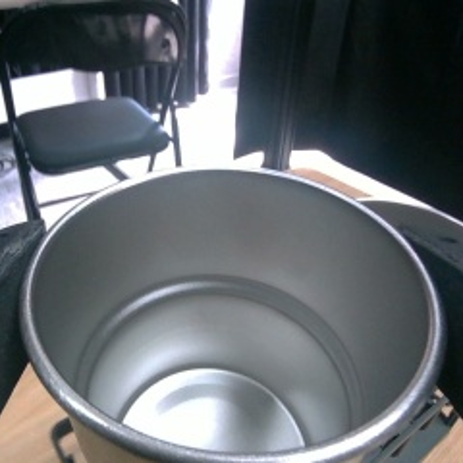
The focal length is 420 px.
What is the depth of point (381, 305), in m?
0.093
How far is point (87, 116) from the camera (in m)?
1.197
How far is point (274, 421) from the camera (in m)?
0.117
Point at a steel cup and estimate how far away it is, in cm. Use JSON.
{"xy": [232, 319], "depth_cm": 12.9}
